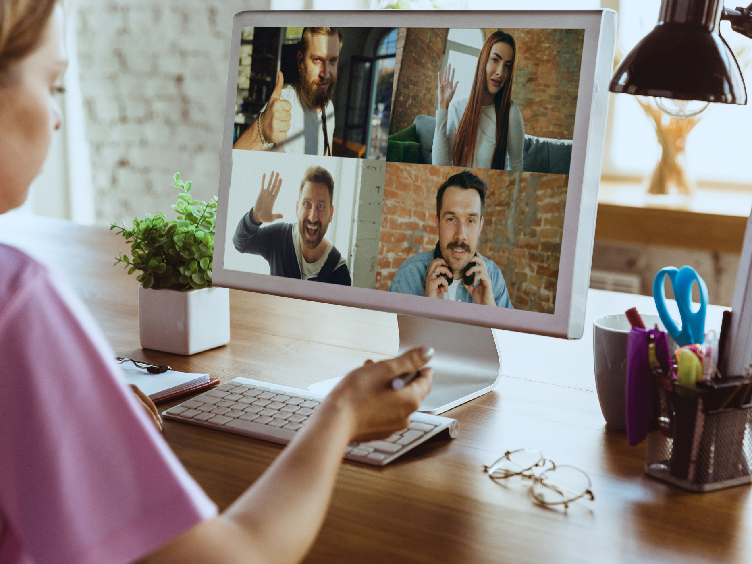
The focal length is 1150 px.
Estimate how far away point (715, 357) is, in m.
0.998
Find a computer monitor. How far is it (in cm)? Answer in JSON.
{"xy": [419, 173], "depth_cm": 113.3}
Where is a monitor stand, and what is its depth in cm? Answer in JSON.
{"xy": [449, 361], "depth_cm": 124.0}
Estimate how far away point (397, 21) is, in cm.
115.2
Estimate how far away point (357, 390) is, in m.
0.922
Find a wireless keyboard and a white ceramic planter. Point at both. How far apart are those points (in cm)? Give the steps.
Wireless keyboard: pixel (291, 416), depth ≈ 110.7 cm
White ceramic planter: pixel (183, 320), depth ≈ 129.4 cm
Offset across the image ≈ 15.4 cm
Depth offset = 129.4 − 110.7 = 18.7 cm
Distance = √(offset across the image² + depth offset²) = √(15.4² + 18.7²) = 24.2 cm
